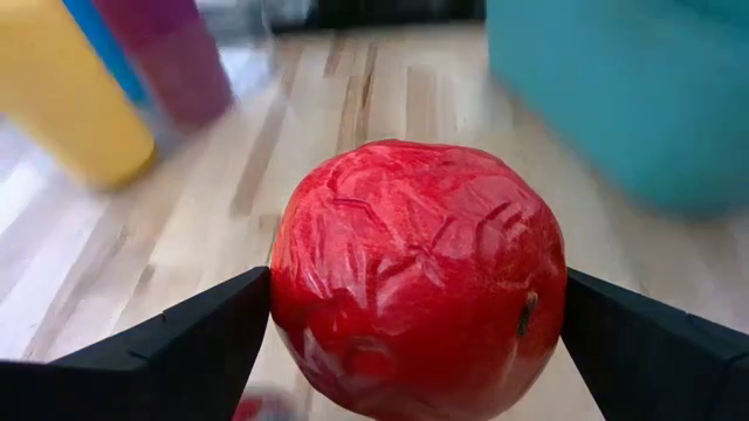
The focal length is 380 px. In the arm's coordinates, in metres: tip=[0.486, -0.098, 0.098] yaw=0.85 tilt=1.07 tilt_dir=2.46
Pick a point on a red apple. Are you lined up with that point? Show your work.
Red apple: at (417, 281)
Going straight down, the gripper lands at: (412, 280)
Error right in the image: about 0.000 m
Error up in the image: about -0.018 m
Image right, in the arm's axes = (cos(yaw), sin(yaw)) = (cos(0.85), sin(0.85)) = (0.660, 0.751)
Image up, in the arm's axes = (-sin(yaw), cos(yaw)) = (-0.751, 0.660)
Move = error right * image right + error up * image up = 0.000 * (0.660, 0.751) + (-0.018) * (-0.751, 0.660) = (0.014, -0.012) m
New position = tip + move = (0.486, -0.098) + (0.014, -0.012) = (0.500, -0.110) m
Distance to move = sqrt(0.014^2 + (-0.012)^2) = 0.018 m
Lined up (within 0.02 m)? 0.018 < 0.02, so yes
